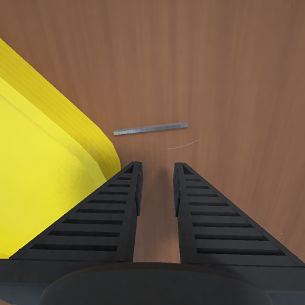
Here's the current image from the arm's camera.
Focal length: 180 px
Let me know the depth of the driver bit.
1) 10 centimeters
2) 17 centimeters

1

